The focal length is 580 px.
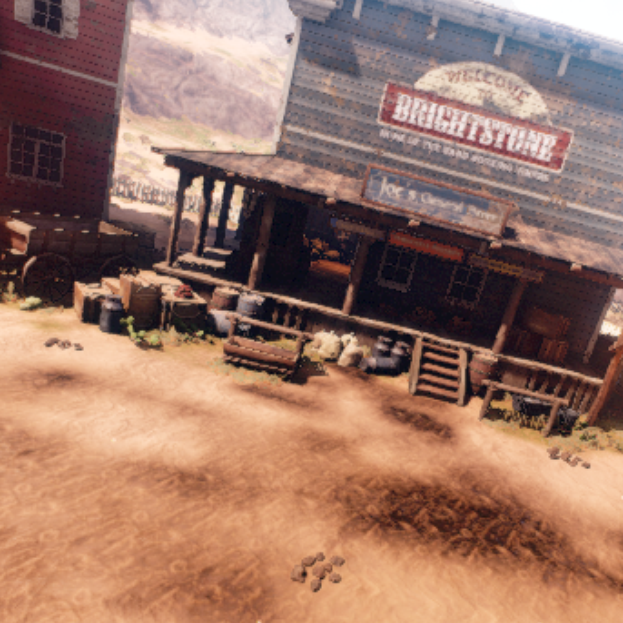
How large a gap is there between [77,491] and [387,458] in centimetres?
489

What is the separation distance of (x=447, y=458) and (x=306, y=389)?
10.9ft

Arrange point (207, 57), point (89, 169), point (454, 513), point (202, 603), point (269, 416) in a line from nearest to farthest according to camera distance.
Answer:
1. point (202, 603)
2. point (454, 513)
3. point (269, 416)
4. point (89, 169)
5. point (207, 57)

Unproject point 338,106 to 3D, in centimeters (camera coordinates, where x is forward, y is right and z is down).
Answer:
(1565, 79, -522)

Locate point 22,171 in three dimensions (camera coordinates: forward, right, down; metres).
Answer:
(18.83, -8.51, -4.05)

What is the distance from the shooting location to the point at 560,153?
1513cm

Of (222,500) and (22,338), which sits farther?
(22,338)

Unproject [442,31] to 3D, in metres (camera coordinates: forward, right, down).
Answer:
(14.98, 3.33, -6.88)

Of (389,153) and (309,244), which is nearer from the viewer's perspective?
(389,153)

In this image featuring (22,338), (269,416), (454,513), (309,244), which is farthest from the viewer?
(309,244)

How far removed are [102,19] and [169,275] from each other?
7.95 metres

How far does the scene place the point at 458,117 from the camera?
15300 mm

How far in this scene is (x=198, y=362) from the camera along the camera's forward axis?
12.2 meters

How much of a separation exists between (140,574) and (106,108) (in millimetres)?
15684

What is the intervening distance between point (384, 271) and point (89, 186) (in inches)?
370

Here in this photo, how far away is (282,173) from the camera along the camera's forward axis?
14732 millimetres

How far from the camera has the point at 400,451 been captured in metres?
10.1

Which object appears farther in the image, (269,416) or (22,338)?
(22,338)

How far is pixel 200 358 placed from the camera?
12421mm

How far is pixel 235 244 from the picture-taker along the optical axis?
21.4 m

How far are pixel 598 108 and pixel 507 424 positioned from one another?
8585 millimetres

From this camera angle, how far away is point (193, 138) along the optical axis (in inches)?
1859

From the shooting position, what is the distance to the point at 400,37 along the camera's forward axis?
15137 mm
